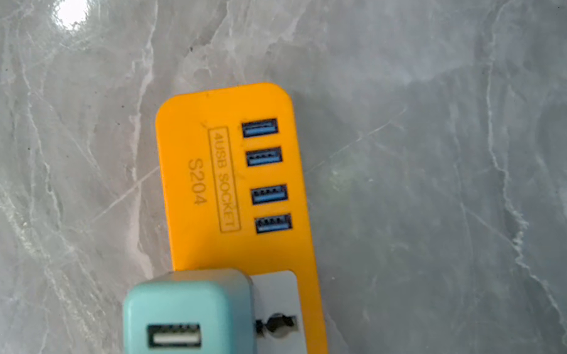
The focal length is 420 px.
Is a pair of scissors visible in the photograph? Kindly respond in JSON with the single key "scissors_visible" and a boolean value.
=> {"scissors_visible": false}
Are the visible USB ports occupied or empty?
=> The visible USB ports are empty.
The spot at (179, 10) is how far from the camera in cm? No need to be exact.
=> 17
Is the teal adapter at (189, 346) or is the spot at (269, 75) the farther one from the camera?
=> spot at (269, 75)
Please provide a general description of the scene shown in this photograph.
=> An orange power strip with a column of four USB ports lies on a grey, marble-patterned surface. A pale teal adapter with its own USB port sits over the lower part of the strip, beside a white socket area.
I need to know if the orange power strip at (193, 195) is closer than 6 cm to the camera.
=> Nope
